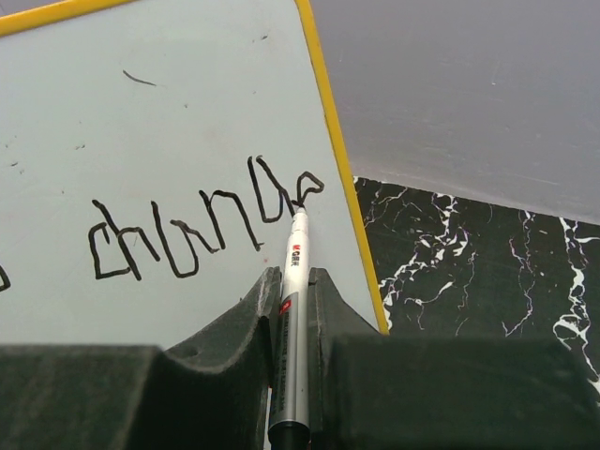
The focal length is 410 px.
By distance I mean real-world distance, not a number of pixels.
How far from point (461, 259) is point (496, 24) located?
0.683 ft

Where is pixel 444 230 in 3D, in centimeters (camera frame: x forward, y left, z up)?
(41.4, -15.0, -0.5)

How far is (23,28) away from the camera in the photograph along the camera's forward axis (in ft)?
0.488

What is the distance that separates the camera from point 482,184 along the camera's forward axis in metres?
0.431

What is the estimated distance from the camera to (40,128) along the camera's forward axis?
0.161m

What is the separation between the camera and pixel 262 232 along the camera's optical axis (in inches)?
7.70

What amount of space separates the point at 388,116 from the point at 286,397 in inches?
15.59

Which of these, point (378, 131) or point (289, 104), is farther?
point (378, 131)

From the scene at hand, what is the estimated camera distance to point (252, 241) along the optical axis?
0.647ft

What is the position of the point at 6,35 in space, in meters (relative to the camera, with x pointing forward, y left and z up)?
(0.149, 0.105, 0.068)

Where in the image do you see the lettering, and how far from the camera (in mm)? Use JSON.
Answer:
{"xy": [208, 208], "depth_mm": 186}

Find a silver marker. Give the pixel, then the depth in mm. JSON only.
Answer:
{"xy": [292, 310], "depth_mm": 116}

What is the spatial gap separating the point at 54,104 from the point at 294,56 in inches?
3.74

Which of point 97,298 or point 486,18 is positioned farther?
point 486,18

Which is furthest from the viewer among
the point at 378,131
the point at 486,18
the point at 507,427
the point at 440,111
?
the point at 378,131

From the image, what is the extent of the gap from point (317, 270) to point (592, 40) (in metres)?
0.325

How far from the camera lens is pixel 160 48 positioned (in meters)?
0.158

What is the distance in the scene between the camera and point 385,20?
1.221ft

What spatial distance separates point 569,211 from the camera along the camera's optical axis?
1.316 ft
